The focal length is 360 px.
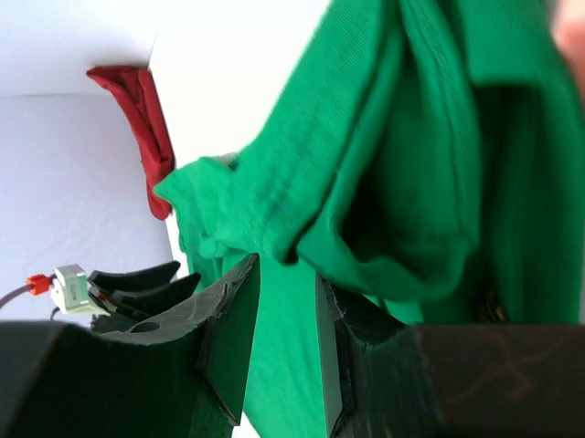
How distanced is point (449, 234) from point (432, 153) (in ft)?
0.069

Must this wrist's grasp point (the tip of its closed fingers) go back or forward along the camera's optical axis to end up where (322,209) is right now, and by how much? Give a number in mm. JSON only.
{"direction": "back", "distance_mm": 28}

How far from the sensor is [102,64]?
0.567 m

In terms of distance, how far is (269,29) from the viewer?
0.646 ft

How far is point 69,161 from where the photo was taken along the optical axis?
751mm

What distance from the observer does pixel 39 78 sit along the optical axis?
1.943 feet

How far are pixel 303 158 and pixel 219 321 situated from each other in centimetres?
6.5

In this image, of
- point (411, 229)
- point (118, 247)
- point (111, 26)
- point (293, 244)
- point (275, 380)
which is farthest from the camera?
point (118, 247)

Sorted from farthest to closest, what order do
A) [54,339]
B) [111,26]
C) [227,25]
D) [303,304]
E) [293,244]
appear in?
[111,26], [227,25], [303,304], [293,244], [54,339]

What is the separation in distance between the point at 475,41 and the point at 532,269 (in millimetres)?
57

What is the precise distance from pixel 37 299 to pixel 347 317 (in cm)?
88.7

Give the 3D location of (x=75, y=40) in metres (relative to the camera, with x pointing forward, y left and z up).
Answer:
(0.455, 0.287, 0.226)

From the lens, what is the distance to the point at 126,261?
824 millimetres

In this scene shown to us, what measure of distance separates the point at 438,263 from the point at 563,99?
4.6 centimetres

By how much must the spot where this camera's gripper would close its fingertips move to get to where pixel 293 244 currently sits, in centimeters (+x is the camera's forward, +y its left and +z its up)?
(-1.6, -0.3, 0.8)

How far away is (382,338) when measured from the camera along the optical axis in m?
0.066

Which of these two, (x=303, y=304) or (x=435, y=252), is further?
(x=303, y=304)

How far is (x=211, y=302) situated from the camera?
9.2 cm

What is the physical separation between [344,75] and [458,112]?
37mm

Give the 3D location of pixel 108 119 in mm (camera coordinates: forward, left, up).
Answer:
(779, 419, 212)

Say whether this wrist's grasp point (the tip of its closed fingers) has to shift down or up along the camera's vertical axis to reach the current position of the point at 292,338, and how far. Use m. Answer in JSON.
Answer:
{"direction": "down", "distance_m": 0.068}

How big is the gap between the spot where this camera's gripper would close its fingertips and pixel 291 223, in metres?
0.024

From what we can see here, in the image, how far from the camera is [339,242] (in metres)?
0.109

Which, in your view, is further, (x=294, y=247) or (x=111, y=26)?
(x=111, y=26)

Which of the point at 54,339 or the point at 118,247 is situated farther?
the point at 118,247

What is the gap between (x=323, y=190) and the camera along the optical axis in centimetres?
11.9

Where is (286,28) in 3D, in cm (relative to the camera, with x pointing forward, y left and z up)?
(18.0, 0.7, 9.5)
